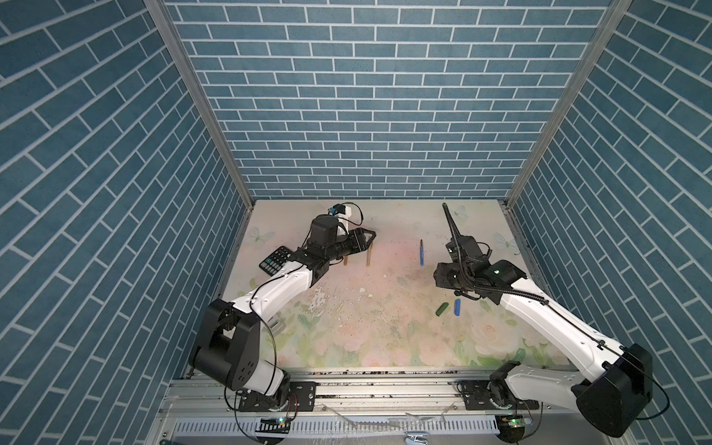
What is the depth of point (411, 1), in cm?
71.0
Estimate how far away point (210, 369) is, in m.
0.44
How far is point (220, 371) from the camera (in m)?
0.43
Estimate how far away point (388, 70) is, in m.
0.84
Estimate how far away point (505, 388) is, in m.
0.65
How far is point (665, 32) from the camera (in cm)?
61.9
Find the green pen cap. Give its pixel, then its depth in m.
(444, 306), 0.919 m
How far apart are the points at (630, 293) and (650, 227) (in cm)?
17.6
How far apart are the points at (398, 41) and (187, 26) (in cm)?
58.7
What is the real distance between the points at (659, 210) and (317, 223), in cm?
79.1
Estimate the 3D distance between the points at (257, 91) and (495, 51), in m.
0.75
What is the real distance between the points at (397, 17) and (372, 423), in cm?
108.6
